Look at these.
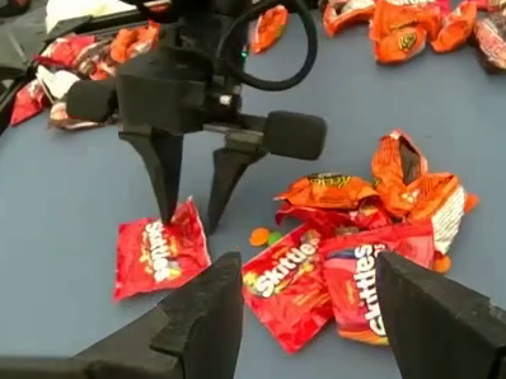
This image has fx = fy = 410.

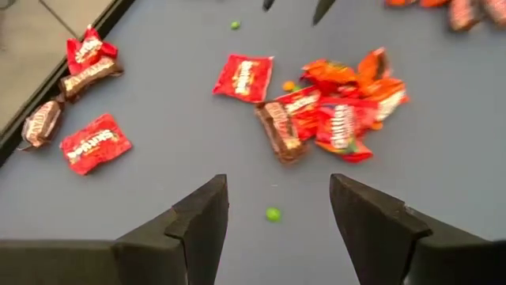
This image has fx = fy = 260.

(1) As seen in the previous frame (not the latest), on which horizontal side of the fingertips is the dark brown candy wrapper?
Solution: right
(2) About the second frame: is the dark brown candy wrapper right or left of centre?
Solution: left
